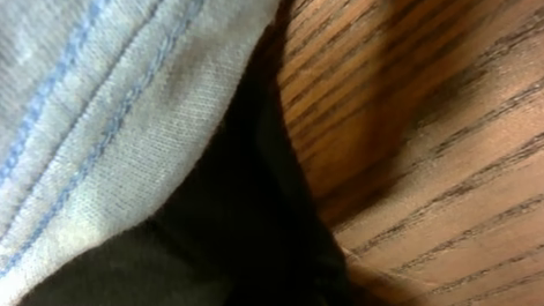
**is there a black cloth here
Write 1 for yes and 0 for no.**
1

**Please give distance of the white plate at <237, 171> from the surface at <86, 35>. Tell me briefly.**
I can't find the white plate in this picture.

